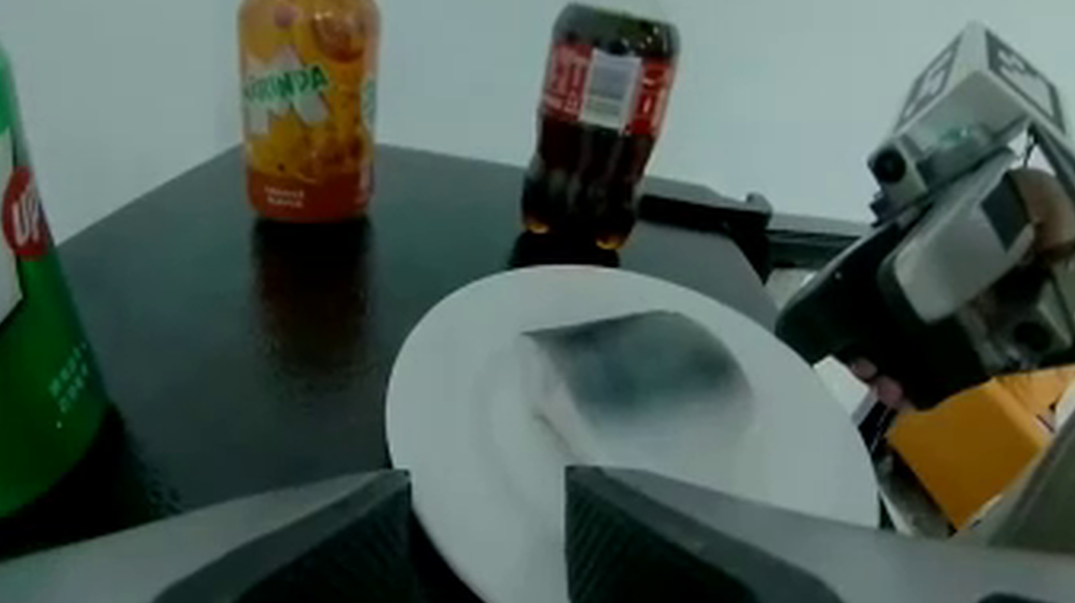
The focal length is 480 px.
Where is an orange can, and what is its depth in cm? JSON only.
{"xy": [311, 30], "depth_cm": 18.2}
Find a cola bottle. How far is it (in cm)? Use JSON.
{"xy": [614, 52], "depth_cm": 19.2}
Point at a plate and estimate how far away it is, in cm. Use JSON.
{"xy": [486, 461], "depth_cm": 12.7}
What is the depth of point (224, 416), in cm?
13.2
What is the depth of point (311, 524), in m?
0.079
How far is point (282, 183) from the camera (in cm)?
21.1
